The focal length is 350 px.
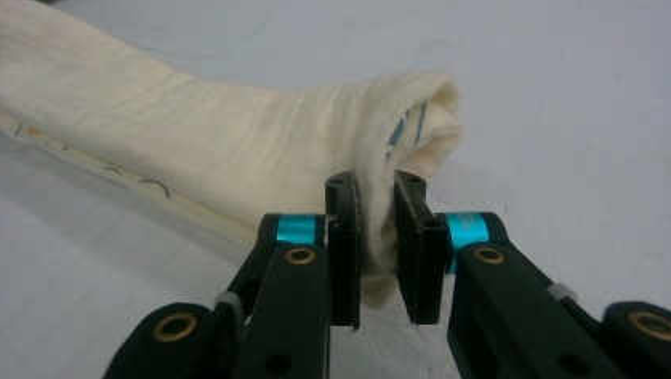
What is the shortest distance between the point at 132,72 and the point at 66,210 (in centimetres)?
8.1

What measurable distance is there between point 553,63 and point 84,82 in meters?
0.263

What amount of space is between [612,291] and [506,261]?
0.276ft

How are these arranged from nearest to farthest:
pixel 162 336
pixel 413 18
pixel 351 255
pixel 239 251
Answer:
1. pixel 162 336
2. pixel 351 255
3. pixel 239 251
4. pixel 413 18

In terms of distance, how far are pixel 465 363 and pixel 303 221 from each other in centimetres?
4.5

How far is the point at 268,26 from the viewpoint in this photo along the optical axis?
26.8 cm

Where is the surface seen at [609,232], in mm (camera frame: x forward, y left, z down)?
(133, -106, 17)

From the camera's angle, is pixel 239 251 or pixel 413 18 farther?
pixel 413 18

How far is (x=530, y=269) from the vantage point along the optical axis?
6.7cm

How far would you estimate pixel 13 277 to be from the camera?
0.154 meters

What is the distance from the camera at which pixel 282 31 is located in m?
0.261

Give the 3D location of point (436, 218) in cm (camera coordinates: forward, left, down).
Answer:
(7.9, -2.3, 0.6)

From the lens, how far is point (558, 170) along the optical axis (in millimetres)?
153

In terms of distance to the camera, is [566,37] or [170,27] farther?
[170,27]

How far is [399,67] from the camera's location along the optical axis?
213 mm

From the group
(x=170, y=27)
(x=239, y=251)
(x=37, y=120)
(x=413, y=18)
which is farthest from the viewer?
(x=170, y=27)

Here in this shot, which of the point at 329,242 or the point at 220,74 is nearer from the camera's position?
the point at 329,242

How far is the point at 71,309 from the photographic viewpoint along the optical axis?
141mm

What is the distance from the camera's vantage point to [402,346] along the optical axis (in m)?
0.117

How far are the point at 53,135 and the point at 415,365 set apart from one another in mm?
195

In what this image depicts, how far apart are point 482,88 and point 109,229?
0.205 metres

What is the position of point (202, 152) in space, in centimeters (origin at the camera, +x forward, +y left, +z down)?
(15.1, 5.8, -1.6)

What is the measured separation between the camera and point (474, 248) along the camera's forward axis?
2.83 inches
